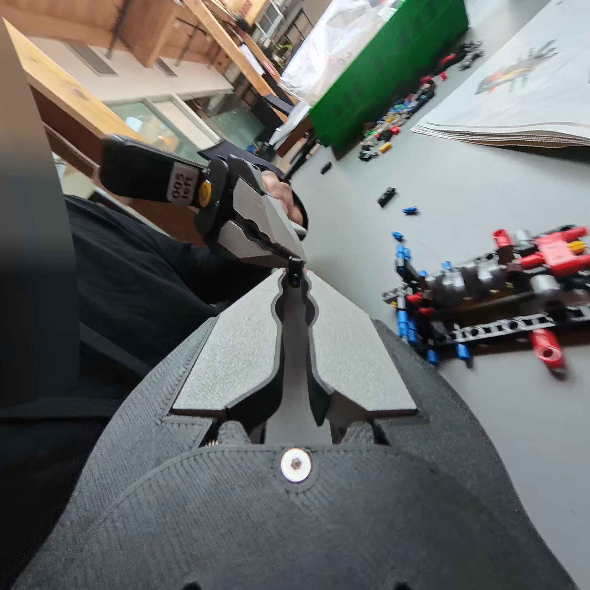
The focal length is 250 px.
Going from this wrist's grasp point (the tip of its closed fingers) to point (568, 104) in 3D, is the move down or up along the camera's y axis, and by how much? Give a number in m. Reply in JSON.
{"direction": "up", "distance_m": 0.117}

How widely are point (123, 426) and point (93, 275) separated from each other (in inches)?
12.00

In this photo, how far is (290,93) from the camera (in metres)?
0.570

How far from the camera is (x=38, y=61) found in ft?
2.431

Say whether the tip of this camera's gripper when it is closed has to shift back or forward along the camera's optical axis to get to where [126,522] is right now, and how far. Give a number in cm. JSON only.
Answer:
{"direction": "back", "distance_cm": 11.1}

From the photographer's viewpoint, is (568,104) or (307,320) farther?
(568,104)

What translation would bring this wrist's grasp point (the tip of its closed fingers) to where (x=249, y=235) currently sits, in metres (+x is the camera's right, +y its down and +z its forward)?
(-0.038, -0.036, 0.056)

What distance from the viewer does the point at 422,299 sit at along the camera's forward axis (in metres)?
0.142

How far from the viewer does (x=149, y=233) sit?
16.49 inches

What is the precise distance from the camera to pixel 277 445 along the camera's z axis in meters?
0.197

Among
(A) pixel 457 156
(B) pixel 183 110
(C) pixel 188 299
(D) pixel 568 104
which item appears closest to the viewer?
(D) pixel 568 104

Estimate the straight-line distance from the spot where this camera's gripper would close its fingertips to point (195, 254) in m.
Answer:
0.360

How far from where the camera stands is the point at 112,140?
0.183 metres

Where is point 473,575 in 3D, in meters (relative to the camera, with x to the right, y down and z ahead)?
(0.027, 0.043, 0.038)

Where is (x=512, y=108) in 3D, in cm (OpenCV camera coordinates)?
(18.7, -16.1, 21.3)

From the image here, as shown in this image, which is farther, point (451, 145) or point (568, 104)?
point (451, 145)

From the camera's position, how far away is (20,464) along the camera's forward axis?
0.577 feet

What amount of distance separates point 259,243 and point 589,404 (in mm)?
191

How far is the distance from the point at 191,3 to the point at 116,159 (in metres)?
5.747

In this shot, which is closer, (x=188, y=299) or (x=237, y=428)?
(x=237, y=428)

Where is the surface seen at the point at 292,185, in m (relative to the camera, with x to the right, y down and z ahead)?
(-0.008, -0.309, 0.696)

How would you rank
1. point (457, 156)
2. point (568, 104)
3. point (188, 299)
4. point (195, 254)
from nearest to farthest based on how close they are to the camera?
point (568, 104)
point (457, 156)
point (188, 299)
point (195, 254)

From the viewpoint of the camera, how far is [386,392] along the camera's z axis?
68 millimetres

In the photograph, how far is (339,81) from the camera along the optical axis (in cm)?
44.9

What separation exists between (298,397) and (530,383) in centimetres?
14.9

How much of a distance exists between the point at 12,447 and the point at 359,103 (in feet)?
2.124

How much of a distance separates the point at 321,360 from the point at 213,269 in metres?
0.396
